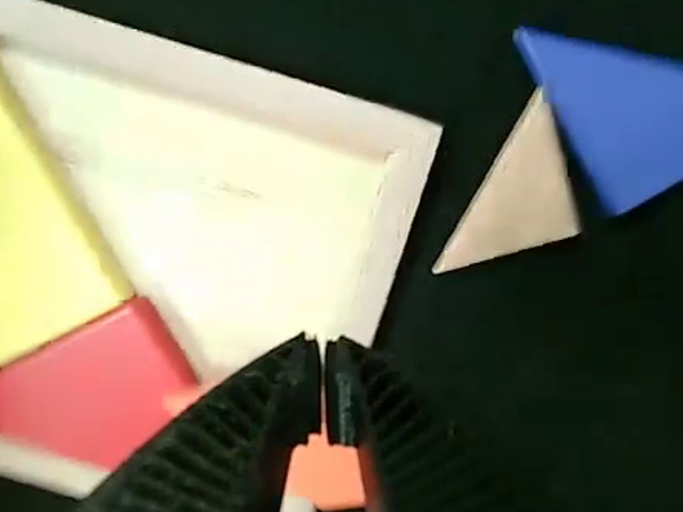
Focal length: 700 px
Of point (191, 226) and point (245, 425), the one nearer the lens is point (245, 425).
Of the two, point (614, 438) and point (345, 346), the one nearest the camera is point (345, 346).
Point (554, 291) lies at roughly 7 inches from the camera.
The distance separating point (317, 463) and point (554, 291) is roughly 3 inches.
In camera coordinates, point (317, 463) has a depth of 7 inches.
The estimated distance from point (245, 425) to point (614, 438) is 5 inches.
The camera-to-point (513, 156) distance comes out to 7 inches.
